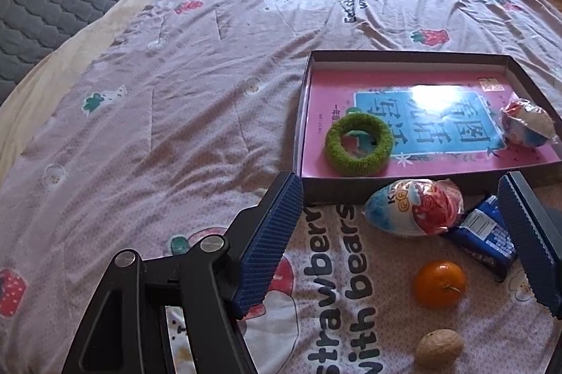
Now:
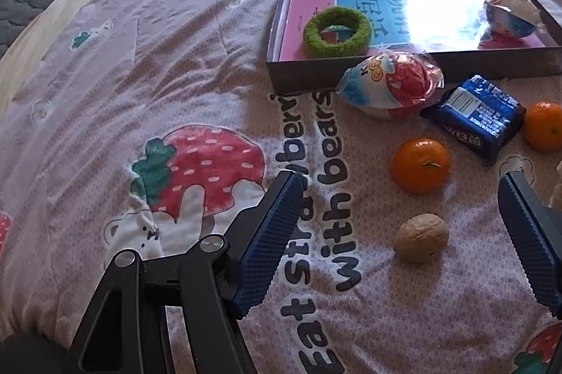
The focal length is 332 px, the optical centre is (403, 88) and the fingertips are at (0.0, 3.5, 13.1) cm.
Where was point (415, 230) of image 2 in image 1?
[435, 345]
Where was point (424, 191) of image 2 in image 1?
[441, 306]
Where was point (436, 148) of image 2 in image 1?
[455, 272]
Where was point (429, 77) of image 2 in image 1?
[451, 206]
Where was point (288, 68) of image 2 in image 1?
[314, 183]
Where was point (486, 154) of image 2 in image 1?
[498, 271]
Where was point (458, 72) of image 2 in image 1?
[475, 188]
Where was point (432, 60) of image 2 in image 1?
[453, 185]
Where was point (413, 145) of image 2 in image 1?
[433, 269]
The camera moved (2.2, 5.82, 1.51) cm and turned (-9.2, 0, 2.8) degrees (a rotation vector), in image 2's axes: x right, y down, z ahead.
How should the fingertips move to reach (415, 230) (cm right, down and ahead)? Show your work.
In image 1: (435, 345)
Lens distortion: too large to triangulate
Estimated depth ≈ 18.1 cm
Right of the camera ≈ 0.7 cm
Down from the camera ≈ 8.3 cm
From the fingertips = (right, down, depth) - fingertips = (0.7, 8.3, 18.1) - (0.0, 3.5, 13.1) = (0.7, 4.8, 5.0) cm
Between the fingers? no
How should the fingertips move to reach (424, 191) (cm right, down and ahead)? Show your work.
In image 1: (441, 306)
Lens distortion: too large to triangulate
Estimated depth ≈ 21.7 cm
Right of the camera ≈ 1.4 cm
Down from the camera ≈ 6.9 cm
From the fingertips = (right, down, depth) - fingertips = (1.4, 6.9, 21.7) - (0.0, 3.5, 13.1) = (1.4, 3.4, 8.6) cm
Between the fingers? no
